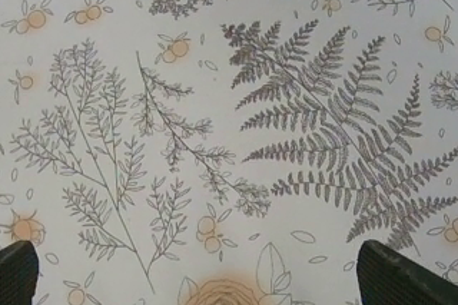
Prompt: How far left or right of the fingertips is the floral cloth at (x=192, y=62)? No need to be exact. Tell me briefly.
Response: Best guess: 4 mm left.

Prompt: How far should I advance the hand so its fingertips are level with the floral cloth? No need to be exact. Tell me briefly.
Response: Roughly 176 mm.

